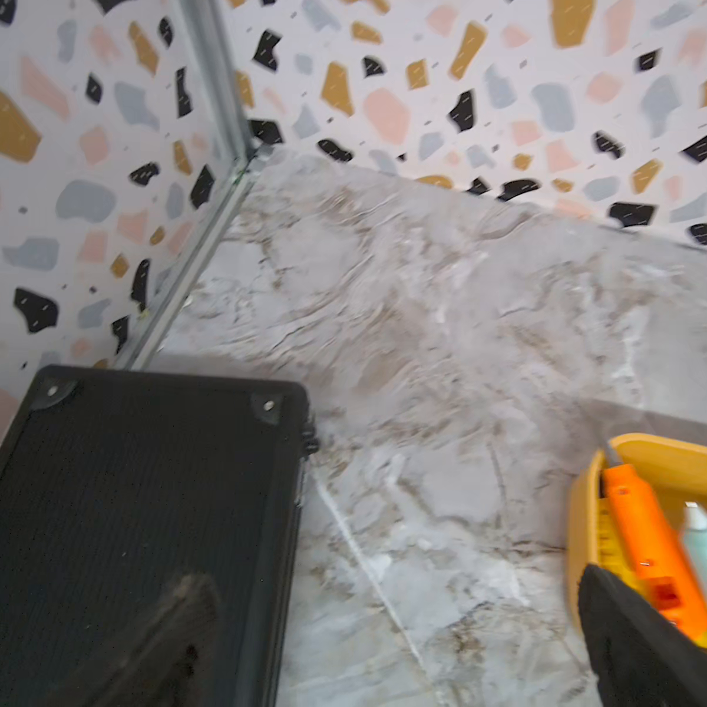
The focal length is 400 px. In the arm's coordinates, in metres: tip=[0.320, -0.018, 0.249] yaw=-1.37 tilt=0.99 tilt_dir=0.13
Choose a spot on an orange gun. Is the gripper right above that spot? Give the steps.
Orange gun: pixel (658, 561)
Spot straight below the gripper: (366, 603)
Gap right in the image ≈ 0.188 m
Gap up in the image ≈ 0.021 m
Image right, in the arm's axes = (cos(yaw), sin(yaw)) = (cos(-1.37), sin(-1.37)) = (0.199, -0.980)
Image up, in the arm's axes = (-sin(yaw), cos(yaw)) = (0.980, 0.199)
Move = gap right × image right + gap up × image up = 0.188 × (0.199, -0.980) + 0.021 × (0.980, 0.199) = (0.058, -0.180) m
New position = tip + move = (0.320, -0.018) + (0.058, -0.180) = (0.378, -0.198) m
Distance to move = √(0.058² + (-0.180)²) = 0.189 m
Lined up (within 0.02 m)? 0.189 ≥ 0.02, so no
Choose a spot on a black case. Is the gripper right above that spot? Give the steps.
Black case: pixel (143, 484)
Spot straight below the gripper: (366, 603)
Gap right in the image ≈ -0.153 m
Gap up in the image ≈ 0.065 m
Image right, in the arm's axes = (cos(yaw), sin(yaw)) = (cos(-1.37), sin(-1.37)) = (0.199, -0.980)
Image up, in the arm's axes = (-sin(yaw), cos(yaw)) = (0.980, 0.199)
Move = gap right × image right + gap up × image up = -0.153 × (0.199, -0.980) + 0.065 × (0.980, 0.199) = (0.033, 0.163) m
New position = tip + move = (0.320, -0.018) + (0.033, 0.163) = (0.353, 0.145) m
Distance to move = √(0.033² + 0.163²) = 0.166 m
Lined up (within 0.02 m)? 0.166 ≥ 0.02, so no
